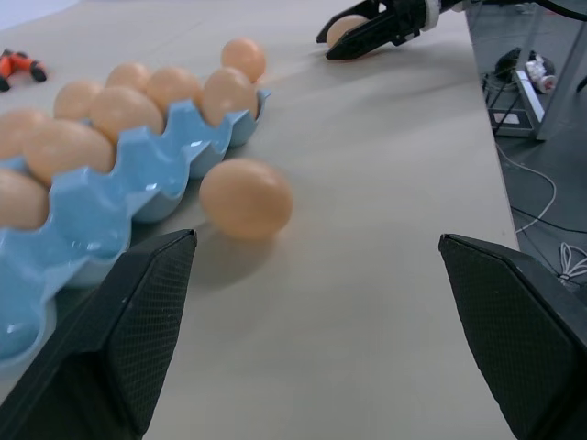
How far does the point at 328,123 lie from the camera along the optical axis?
11.62 inches

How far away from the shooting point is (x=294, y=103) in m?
0.33

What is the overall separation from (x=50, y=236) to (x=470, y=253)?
7.44 inches

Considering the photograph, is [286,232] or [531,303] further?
[286,232]

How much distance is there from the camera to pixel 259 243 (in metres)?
0.19

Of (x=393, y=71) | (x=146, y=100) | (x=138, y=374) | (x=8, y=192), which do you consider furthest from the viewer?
(x=393, y=71)

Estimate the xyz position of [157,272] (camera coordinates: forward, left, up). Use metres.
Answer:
(0.073, 0.028, -0.010)

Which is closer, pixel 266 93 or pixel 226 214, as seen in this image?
pixel 226 214

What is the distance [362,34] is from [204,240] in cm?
28.5

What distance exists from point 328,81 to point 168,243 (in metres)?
0.32

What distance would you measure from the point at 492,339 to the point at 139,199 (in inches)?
6.46

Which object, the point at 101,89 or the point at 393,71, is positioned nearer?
the point at 101,89

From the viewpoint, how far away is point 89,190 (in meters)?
0.19

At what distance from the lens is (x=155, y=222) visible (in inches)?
8.24

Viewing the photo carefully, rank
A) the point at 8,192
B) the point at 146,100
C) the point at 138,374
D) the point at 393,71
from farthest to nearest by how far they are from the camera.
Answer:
the point at 393,71 > the point at 146,100 > the point at 8,192 > the point at 138,374

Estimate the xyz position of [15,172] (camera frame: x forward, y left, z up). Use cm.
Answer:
(18.4, 14.4, 2.5)

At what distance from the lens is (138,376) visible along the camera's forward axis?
6.5cm

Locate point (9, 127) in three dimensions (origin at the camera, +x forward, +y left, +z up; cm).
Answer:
(21.6, 17.2, 5.7)

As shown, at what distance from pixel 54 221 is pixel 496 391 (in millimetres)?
200

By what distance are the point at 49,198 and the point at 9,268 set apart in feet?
0.14

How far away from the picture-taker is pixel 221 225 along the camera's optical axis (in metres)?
0.20

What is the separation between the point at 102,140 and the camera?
0.712 feet

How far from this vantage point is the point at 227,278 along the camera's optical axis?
0.18 metres
